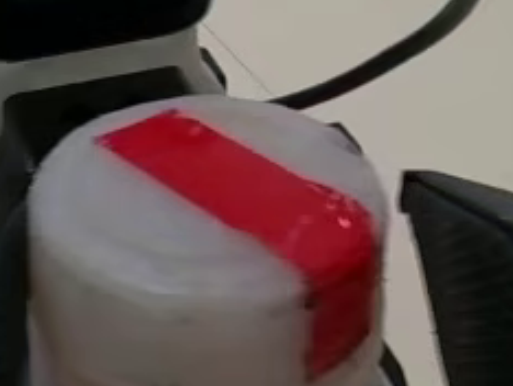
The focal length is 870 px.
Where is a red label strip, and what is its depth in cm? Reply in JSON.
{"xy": [310, 226], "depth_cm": 8.4}
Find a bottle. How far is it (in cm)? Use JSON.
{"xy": [237, 251], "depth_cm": 8.2}
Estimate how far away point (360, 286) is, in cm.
8.4
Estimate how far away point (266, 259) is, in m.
0.081
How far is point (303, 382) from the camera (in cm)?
8.4
